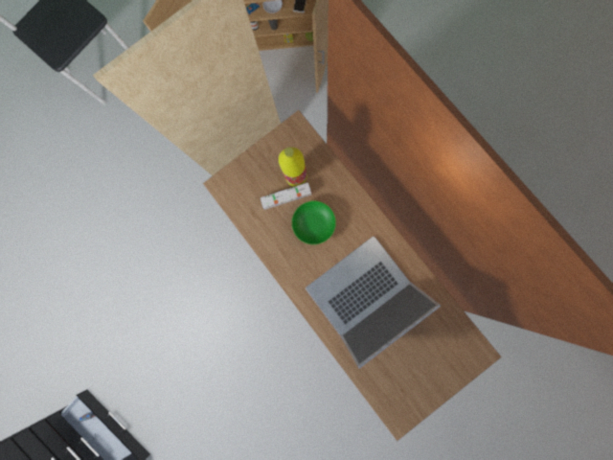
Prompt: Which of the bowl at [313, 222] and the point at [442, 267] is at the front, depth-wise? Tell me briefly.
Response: The bowl at [313, 222] is nearer.

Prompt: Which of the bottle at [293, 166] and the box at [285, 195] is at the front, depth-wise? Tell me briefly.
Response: The bottle is nearer.

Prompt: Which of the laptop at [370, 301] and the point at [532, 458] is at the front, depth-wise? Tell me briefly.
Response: The laptop at [370, 301] is nearer.

